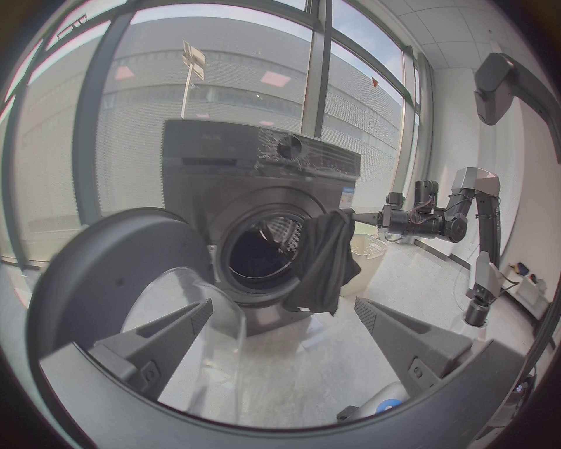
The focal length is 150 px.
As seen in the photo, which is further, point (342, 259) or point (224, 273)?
point (224, 273)

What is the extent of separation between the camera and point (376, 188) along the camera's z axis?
1587mm

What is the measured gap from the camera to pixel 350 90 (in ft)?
3.252

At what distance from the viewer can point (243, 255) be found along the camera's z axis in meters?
0.649

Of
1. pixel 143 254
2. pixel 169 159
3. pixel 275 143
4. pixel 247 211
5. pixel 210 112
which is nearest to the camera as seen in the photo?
pixel 143 254

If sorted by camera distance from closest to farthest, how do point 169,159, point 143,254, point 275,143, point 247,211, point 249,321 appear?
point 143,254 → point 169,159 → point 275,143 → point 247,211 → point 249,321

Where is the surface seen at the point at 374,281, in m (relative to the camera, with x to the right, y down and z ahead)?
(0.792, 0.481, 1.098)

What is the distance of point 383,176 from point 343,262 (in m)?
1.759

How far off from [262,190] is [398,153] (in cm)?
210.2

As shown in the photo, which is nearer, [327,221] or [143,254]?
[143,254]

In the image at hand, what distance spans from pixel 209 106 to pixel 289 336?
1.335m

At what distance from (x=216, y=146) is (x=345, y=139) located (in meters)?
1.246

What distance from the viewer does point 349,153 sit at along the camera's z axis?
1.462 feet

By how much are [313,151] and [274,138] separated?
4.73 inches

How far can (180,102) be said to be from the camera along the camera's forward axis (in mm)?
630

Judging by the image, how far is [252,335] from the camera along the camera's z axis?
2.036 feet

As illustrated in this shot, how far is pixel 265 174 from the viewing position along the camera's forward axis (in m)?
0.361

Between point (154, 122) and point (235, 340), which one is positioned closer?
point (235, 340)

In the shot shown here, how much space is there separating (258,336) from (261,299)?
0.275 m

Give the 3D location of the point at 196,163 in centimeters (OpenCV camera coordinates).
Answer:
(-18.1, -13.0, 29.0)

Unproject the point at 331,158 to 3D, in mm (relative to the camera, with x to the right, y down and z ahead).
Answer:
(152, -196, 417)

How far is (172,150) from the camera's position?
0.252 metres

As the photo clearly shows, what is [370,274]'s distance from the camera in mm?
955
